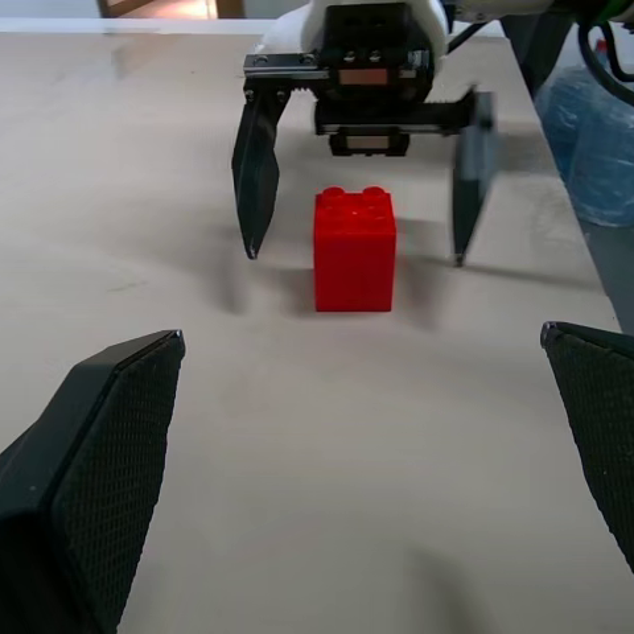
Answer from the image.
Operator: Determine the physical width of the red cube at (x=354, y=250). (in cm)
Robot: 3.0 centimetres
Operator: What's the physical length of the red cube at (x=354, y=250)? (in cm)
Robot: 4.7 centimetres
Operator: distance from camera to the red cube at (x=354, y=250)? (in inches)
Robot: 7.6 inches
